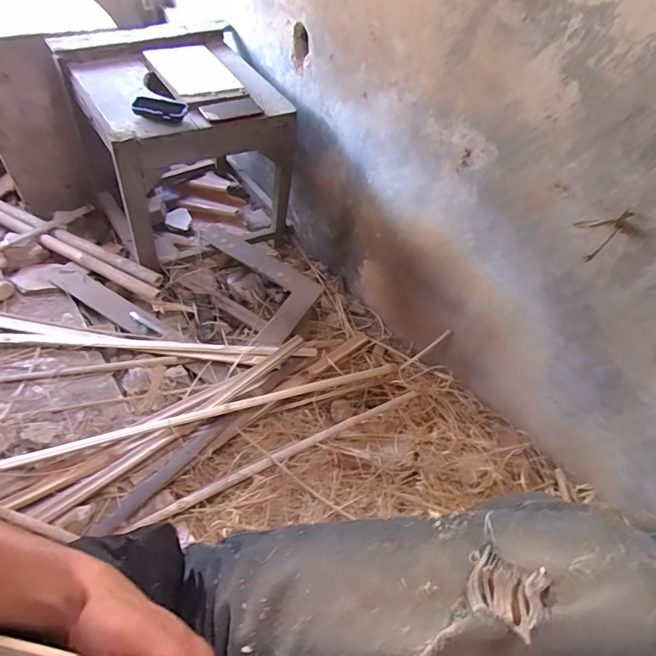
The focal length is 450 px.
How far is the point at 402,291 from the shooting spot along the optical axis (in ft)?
3.647

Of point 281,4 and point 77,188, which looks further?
point 77,188

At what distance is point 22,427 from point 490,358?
0.979 m

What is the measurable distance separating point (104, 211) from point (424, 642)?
133.4cm

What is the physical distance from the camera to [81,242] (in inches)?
46.36

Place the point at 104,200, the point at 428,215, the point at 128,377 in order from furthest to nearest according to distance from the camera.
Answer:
the point at 104,200
the point at 128,377
the point at 428,215

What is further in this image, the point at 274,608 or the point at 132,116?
the point at 132,116

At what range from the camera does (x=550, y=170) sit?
68.1 cm

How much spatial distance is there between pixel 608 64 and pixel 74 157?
4.156 feet

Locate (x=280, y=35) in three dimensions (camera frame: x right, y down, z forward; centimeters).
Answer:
(-11.2, -69.5, 106.1)

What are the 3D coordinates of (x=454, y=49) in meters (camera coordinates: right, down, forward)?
(0.204, -0.450, 0.721)

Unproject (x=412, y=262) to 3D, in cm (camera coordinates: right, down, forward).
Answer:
(19.3, -15.0, 102.2)

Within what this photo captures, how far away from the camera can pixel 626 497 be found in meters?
0.799

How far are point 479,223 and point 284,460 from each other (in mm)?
602

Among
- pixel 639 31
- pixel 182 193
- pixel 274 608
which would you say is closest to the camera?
pixel 274 608

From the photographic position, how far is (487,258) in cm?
84.4

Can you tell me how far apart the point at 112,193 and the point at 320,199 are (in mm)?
594

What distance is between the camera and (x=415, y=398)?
1020mm

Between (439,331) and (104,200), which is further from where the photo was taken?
(104,200)

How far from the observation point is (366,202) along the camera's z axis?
1.061 m

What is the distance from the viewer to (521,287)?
814 millimetres

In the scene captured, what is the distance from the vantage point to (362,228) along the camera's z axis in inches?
44.36

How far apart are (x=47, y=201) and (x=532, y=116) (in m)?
1.317
